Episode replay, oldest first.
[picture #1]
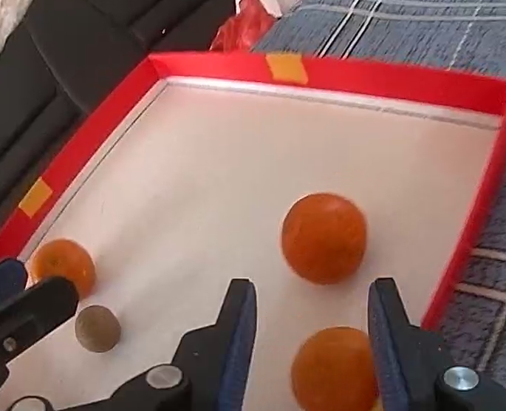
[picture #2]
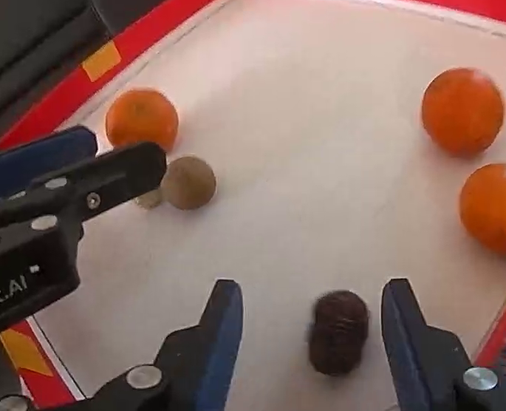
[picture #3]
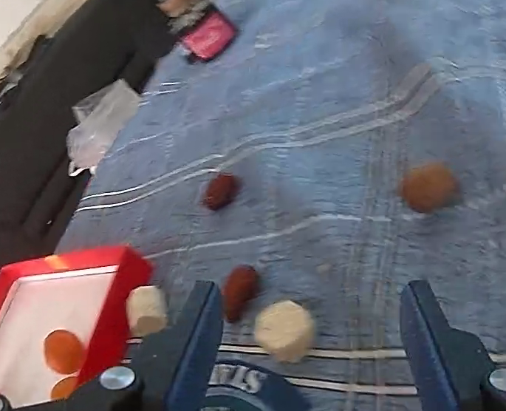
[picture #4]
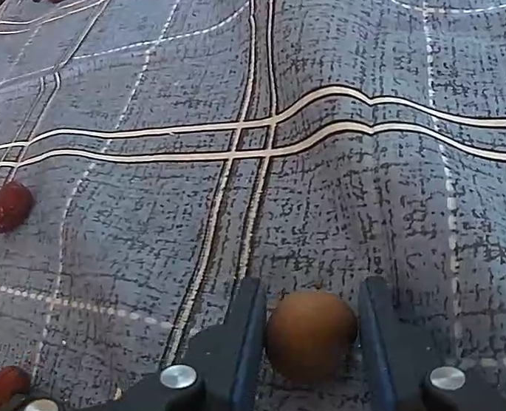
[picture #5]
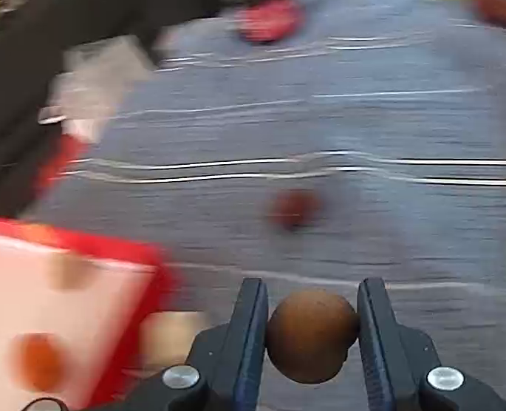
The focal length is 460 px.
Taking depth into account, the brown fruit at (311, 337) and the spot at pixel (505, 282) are 11 cm apart.
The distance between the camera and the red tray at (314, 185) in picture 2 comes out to 18 cm.
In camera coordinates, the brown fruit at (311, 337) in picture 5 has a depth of 11 cm.
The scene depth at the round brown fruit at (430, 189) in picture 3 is 19 cm.
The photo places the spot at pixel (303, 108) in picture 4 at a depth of 16 cm.
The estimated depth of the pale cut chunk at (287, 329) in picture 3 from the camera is 20 cm.
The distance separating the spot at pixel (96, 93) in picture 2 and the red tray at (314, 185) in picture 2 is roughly 17 cm.
